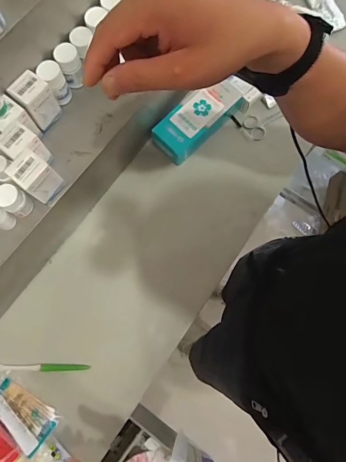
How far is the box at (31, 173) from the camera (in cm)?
42.2
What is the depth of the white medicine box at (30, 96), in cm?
45.3
